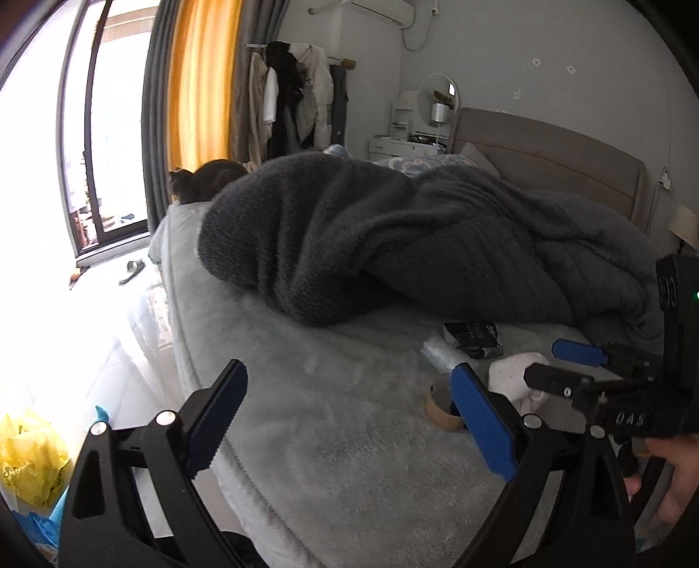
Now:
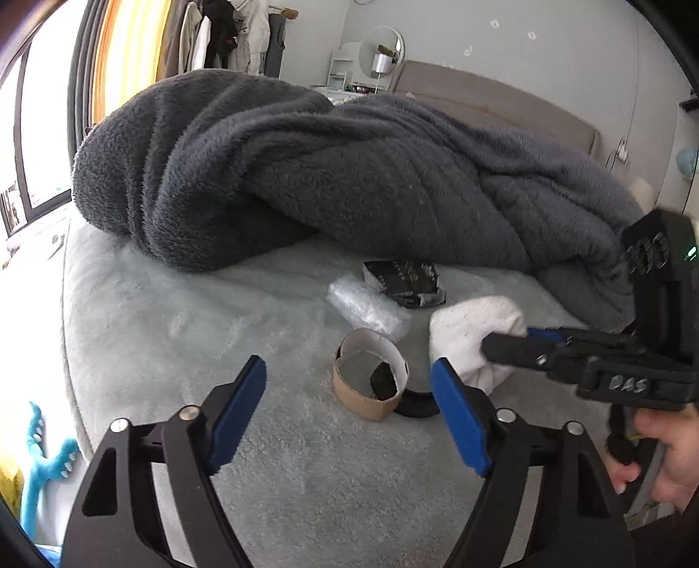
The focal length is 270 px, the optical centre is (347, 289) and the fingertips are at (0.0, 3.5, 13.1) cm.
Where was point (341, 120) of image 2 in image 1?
[428, 214]
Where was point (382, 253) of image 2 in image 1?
[458, 316]
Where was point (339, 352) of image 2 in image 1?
[432, 388]
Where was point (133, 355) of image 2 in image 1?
[277, 386]
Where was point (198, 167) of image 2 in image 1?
[334, 255]
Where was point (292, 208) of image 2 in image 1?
[396, 284]
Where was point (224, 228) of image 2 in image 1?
[344, 296]
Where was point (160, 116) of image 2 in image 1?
[287, 201]
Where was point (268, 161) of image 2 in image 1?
[382, 252]
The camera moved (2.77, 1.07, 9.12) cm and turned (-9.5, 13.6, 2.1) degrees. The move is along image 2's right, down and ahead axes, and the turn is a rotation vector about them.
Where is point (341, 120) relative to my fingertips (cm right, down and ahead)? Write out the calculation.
Match in image 1: (428, 214)
Lens distortion: too large to triangulate
Estimated depth: about 21.6 cm
Right of the camera: about -0.6 cm
Down from the camera: about -15.8 cm
Offset = (right, down, depth) - fingertips = (-0.6, -15.8, 21.6) - (0.0, 3.5, 13.1) = (-0.6, -19.3, 8.5) cm
Would the fingertips close on that exact spot? no
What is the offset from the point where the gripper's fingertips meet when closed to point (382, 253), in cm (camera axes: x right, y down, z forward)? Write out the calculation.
Match in image 1: (458, 316)
Lens distortion: too large to triangulate
Estimated depth: about 28.2 cm
Right of the camera = (x - centre x) * depth / focal length = (382 - 347) * 28.2 / 270 = 3.7 cm
Down from the camera = (y - centre y) * depth / focal length = (253 - 289) * 28.2 / 270 = -3.8 cm
Offset = (right, down, depth) - fingertips = (3.7, -3.8, 28.2) - (0.0, 3.5, 13.1) = (3.7, -7.3, 15.1) cm
Would the fingertips close on that exact spot? no
